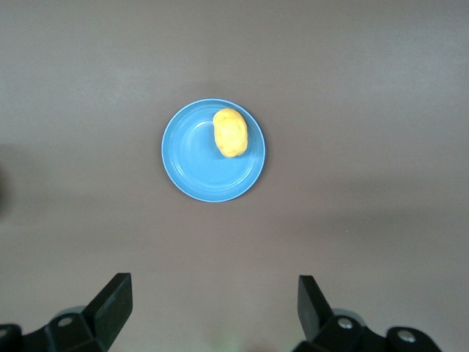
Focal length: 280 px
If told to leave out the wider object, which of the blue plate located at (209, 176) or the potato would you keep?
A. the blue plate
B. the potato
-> B
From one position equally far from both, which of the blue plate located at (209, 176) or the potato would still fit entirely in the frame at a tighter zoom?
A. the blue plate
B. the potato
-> B
